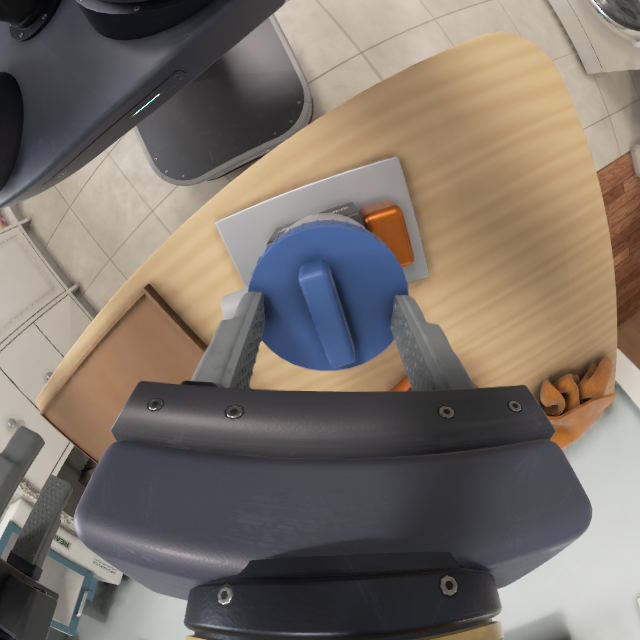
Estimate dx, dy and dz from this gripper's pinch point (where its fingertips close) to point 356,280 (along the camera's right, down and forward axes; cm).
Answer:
(1.4, -1.5, -0.5)

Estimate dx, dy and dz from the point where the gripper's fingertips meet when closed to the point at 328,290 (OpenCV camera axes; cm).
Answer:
(-0.1, -0.8, -2.2)

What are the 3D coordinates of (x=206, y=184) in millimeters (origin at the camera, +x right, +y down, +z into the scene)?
(-391, -467, 981)

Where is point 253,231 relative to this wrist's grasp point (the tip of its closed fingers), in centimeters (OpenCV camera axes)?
(-6.0, -6.8, 8.9)

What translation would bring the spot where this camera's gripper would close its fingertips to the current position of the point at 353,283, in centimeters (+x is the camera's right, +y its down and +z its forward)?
(1.2, -1.3, -0.4)

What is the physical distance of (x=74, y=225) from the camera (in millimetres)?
1022

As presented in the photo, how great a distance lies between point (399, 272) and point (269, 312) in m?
0.07

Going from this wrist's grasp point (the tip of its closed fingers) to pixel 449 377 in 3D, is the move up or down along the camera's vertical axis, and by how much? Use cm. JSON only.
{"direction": "down", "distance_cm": 2.5}

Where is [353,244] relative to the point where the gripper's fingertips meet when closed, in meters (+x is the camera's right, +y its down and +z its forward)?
(0.012, -0.031, -0.015)

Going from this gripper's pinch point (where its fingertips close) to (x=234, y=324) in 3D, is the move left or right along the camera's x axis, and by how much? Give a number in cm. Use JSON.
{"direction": "left", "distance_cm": 4.0}

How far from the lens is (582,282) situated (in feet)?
0.91

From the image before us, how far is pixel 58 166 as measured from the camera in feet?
0.75

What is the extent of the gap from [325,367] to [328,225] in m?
0.08

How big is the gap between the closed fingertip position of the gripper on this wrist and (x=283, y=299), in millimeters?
24

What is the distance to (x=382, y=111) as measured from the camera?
0.21 metres

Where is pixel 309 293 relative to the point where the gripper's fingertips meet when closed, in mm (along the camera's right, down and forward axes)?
(-9, -7, -21)

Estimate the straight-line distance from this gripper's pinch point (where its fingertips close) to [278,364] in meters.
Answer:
0.18

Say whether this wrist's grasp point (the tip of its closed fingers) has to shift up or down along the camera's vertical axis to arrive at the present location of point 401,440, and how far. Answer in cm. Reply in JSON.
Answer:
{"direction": "down", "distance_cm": 3.1}

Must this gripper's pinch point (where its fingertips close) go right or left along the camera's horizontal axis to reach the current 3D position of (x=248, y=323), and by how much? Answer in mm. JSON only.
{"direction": "left", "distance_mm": 34}

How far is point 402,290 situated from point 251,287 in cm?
7.8
